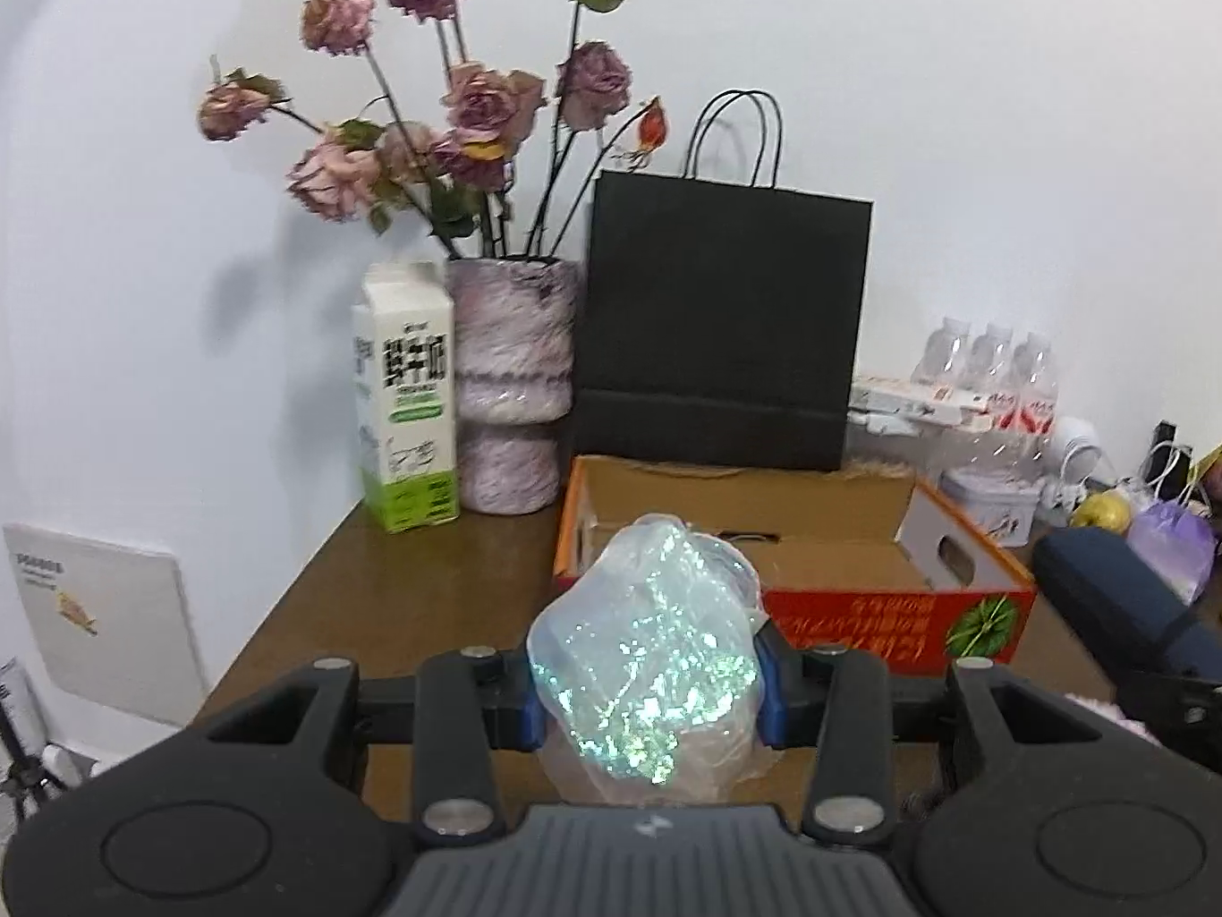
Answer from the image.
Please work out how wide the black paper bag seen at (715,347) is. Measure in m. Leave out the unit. 0.248
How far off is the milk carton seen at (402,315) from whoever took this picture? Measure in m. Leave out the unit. 0.518
